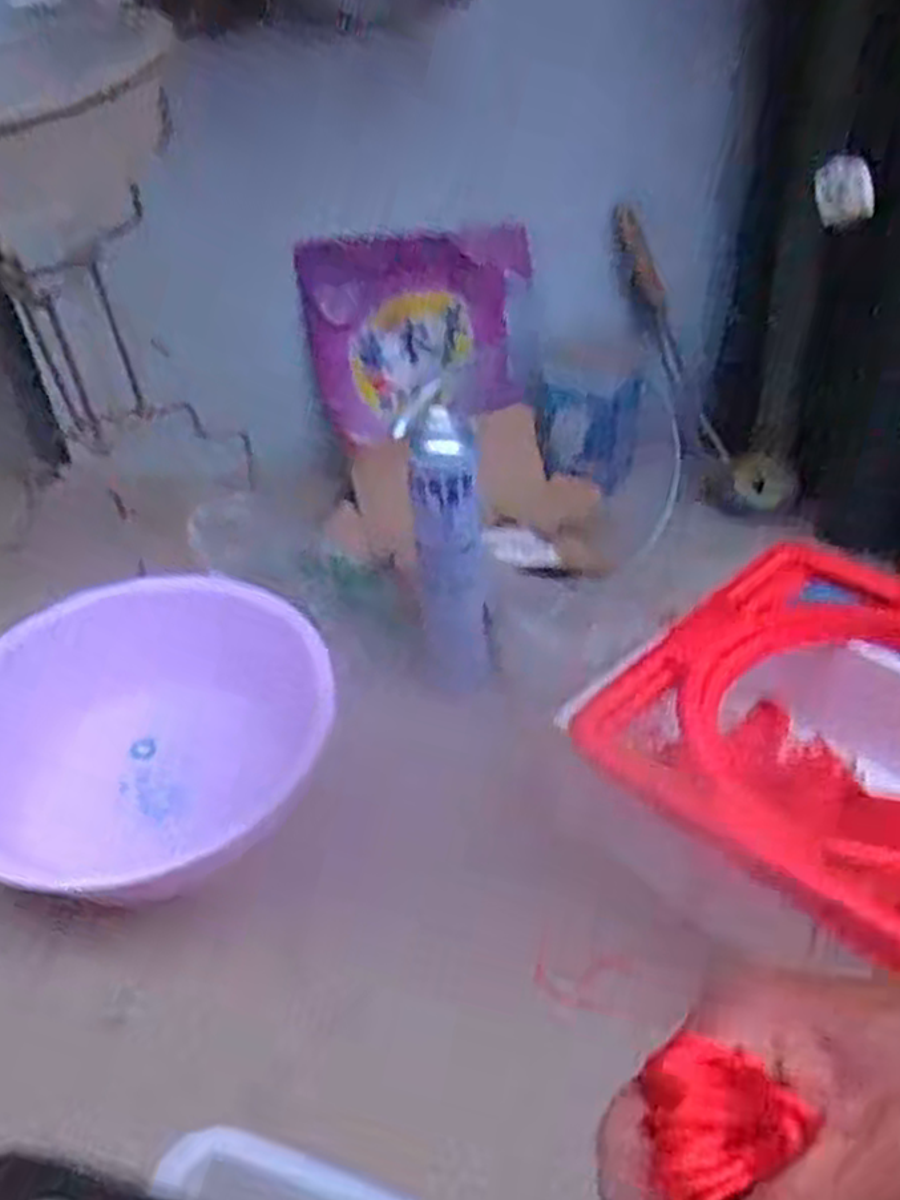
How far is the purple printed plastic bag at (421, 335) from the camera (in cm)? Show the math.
Opposite edges: (294, 275), (531, 275)
True span: about 31.4 cm
Span in the image = 531 - 294 = 237 px
Focal length: about 1010 px
Distance = focal length * true span / span in the image = 1010 * 31.4 / 237 = 133.8 cm
